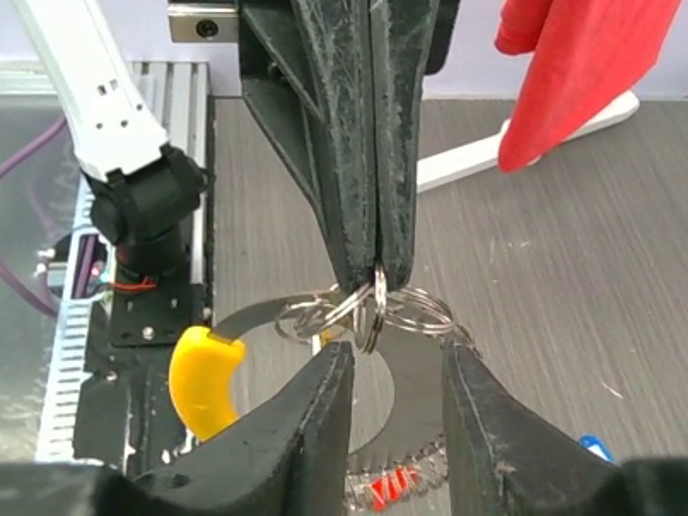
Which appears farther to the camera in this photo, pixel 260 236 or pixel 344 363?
pixel 260 236

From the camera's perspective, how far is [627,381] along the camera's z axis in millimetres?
626

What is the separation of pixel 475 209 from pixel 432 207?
4.9cm

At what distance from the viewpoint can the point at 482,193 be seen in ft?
2.52

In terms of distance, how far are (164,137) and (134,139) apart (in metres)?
0.03

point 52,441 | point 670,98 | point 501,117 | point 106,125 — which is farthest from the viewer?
point 670,98

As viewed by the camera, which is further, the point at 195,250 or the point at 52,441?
the point at 195,250

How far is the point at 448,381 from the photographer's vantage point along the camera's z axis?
122mm

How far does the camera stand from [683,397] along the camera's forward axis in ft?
2.03

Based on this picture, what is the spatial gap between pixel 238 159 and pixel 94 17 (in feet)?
0.98

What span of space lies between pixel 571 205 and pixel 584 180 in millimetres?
51

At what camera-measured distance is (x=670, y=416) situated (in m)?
0.61

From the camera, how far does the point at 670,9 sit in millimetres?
620

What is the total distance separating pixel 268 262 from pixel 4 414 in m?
0.27

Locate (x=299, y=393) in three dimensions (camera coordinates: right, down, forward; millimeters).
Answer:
(-7, 22, 110)

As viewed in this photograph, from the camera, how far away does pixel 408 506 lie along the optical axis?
1.792ft

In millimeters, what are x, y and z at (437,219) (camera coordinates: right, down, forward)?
(105, -42, 740)

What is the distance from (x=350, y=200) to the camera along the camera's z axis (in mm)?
144

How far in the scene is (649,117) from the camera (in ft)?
2.88

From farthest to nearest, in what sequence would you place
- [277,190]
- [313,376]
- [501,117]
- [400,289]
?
1. [501,117]
2. [277,190]
3. [400,289]
4. [313,376]

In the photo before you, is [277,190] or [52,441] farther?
[277,190]

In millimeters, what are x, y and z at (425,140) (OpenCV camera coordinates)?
(101, -143, 821)

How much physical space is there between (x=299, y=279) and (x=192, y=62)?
351 millimetres
